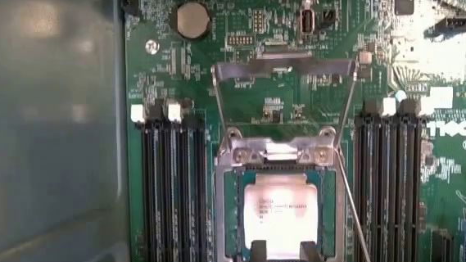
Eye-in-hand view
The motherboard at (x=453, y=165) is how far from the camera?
18.9 cm

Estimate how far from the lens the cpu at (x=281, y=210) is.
18.4 cm

